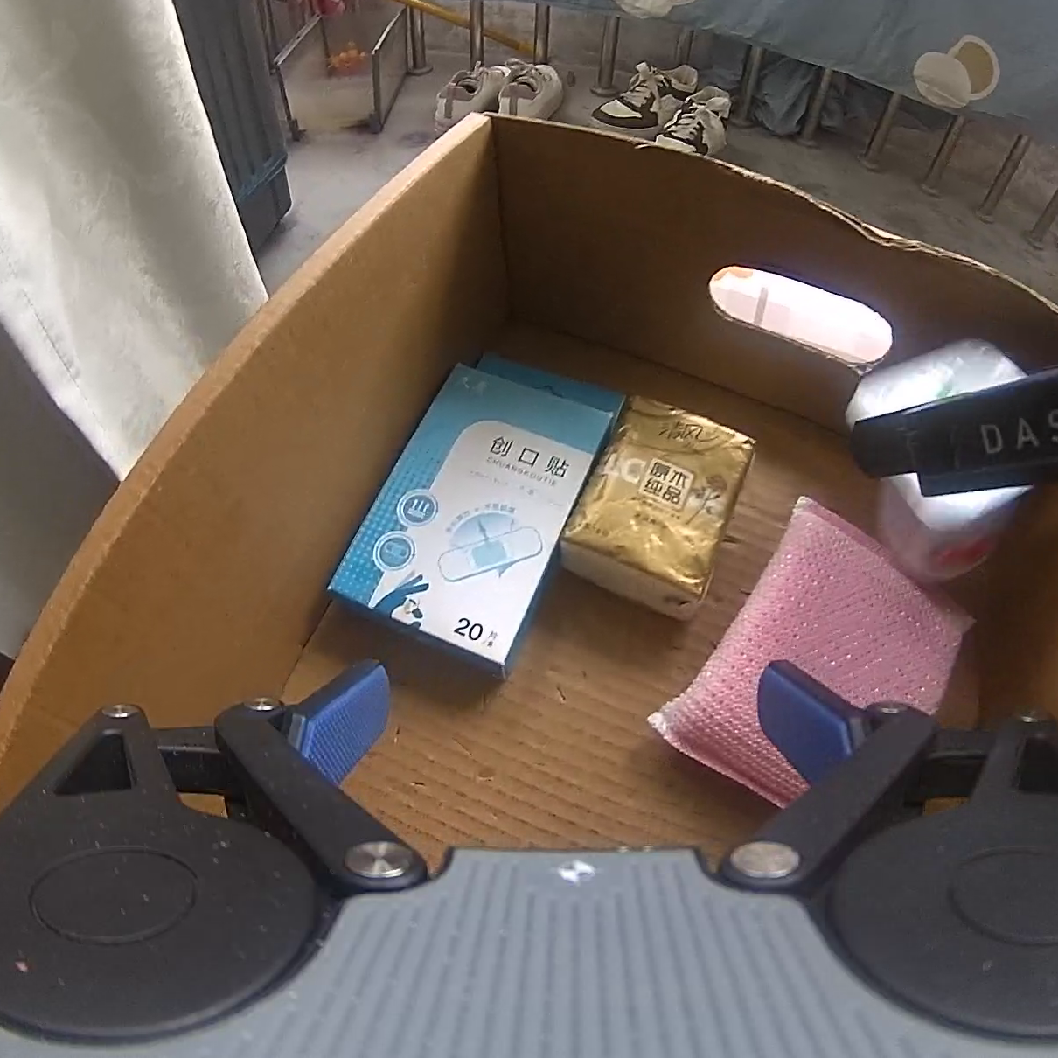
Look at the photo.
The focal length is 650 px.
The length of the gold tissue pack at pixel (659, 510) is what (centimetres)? 8 cm
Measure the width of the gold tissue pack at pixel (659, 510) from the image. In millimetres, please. 54 mm
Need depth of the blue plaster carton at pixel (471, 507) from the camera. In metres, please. 0.24 m
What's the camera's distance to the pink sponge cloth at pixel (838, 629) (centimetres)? 22 cm
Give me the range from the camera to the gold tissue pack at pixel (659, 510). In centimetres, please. 24 cm
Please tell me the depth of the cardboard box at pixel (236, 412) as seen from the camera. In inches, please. 6 in
